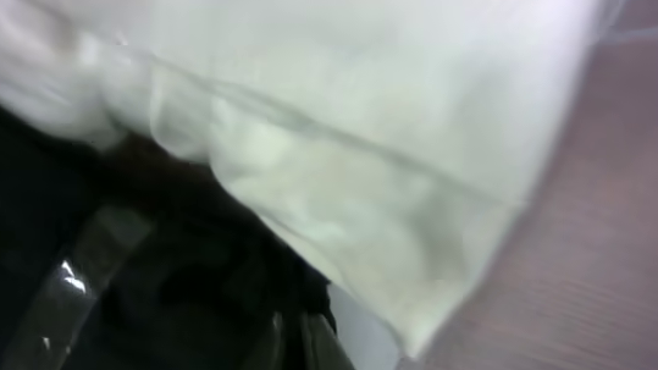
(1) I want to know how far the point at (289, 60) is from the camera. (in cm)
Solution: Roughly 8.0 centimetres.
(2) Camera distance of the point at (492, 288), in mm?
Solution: Roughly 167 millimetres.
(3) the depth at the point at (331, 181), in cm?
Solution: Roughly 8.5 centimetres.
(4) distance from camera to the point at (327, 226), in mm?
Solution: Roughly 86 millimetres.
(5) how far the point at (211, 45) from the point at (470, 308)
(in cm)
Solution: Roughly 14.5 centimetres.
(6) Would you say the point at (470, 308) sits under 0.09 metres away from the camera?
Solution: No.
